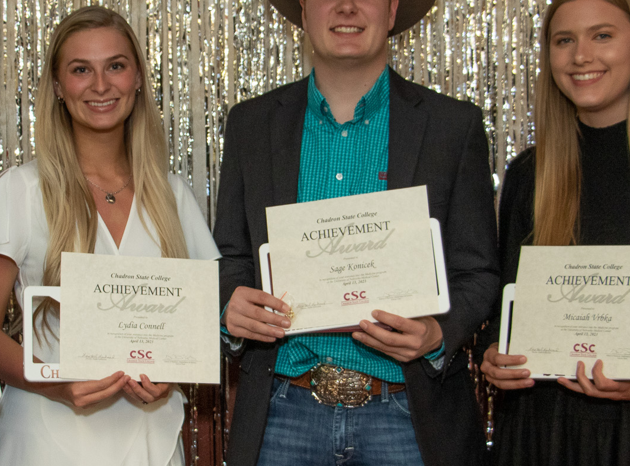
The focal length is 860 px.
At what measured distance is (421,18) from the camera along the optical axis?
2.29 meters

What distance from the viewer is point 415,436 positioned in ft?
5.87

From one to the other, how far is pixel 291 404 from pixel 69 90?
85 cm

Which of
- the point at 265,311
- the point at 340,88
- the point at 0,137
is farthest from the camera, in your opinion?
the point at 0,137

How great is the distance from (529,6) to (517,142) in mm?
389

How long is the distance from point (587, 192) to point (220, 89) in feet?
3.51

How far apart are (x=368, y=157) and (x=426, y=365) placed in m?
0.47

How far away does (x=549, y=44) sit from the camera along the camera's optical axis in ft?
6.54

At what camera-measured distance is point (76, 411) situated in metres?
1.71

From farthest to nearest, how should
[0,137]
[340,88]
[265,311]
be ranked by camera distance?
[0,137] > [340,88] > [265,311]

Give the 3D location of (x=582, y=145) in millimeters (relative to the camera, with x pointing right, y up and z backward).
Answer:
(575, 186, -1960)

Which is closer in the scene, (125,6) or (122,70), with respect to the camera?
(122,70)

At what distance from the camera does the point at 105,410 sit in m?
1.74

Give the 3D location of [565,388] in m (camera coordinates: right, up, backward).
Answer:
(0.52, -0.32, -1.83)

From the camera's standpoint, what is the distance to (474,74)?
2.58 metres

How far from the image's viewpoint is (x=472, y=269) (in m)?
1.85

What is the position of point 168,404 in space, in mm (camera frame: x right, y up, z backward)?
(-316, -370, -1819)

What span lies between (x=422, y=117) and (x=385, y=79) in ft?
0.42

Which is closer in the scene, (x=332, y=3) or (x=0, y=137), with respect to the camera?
(x=332, y=3)

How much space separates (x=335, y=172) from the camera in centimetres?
192

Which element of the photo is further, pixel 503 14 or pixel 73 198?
pixel 503 14

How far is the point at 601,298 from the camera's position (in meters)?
1.71

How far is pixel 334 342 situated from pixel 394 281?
24cm
